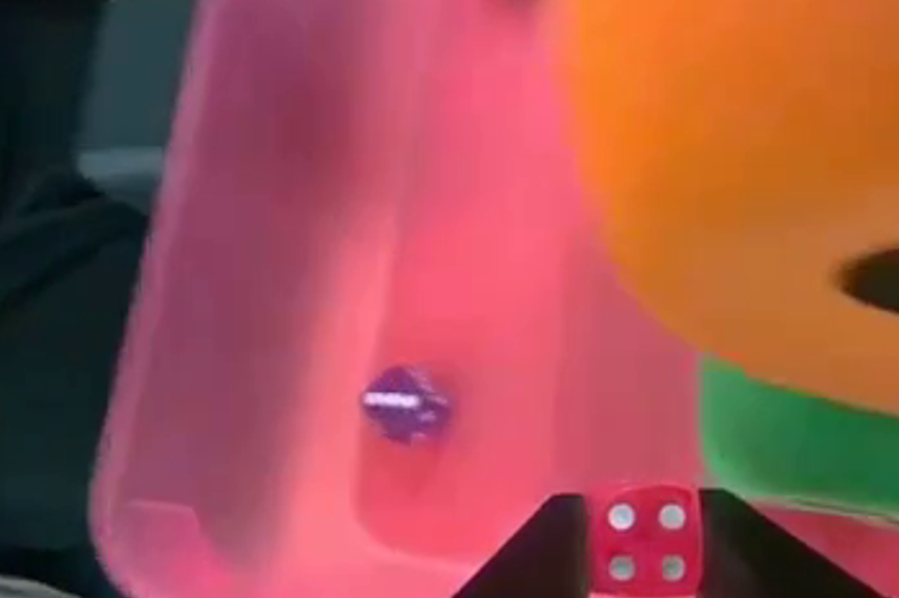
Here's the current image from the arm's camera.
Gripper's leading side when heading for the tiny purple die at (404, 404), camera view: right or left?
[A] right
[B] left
B
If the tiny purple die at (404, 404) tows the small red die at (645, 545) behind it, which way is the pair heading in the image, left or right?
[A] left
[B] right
A
